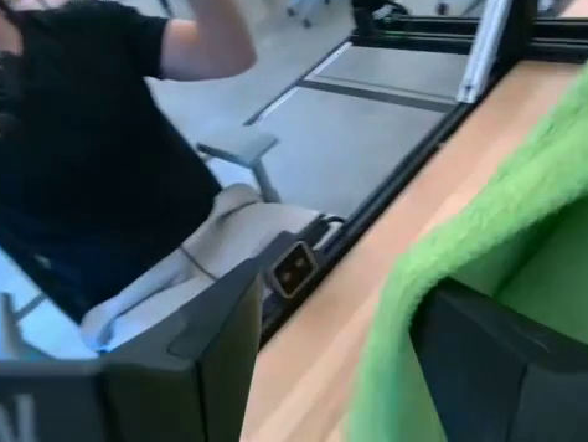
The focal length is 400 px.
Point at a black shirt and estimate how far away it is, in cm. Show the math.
Pixel: (93, 185)
Edges: (20, 67), (184, 238)
Size in the image = √((184 − 20)² + (238 − 67)²) = 237 px
True size ≈ 39.4 cm
Distance = focal length × true size ÷ size in the image = 400 × 39.4 ÷ 237 = 66.5 cm
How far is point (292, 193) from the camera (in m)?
1.619
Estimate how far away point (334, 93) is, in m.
2.028
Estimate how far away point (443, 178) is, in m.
0.418
